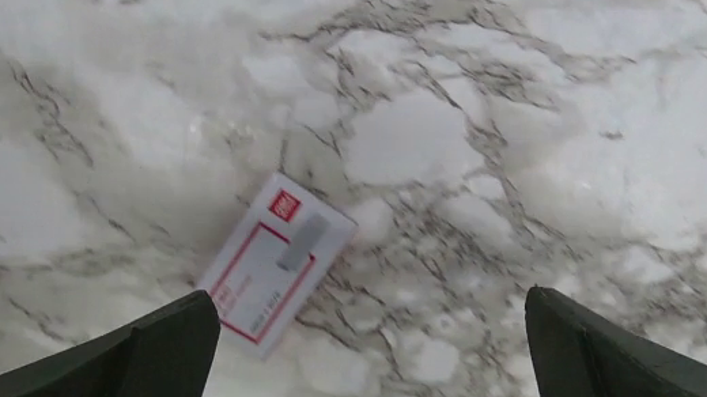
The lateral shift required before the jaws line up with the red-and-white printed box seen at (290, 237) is 34 millimeters to the left.
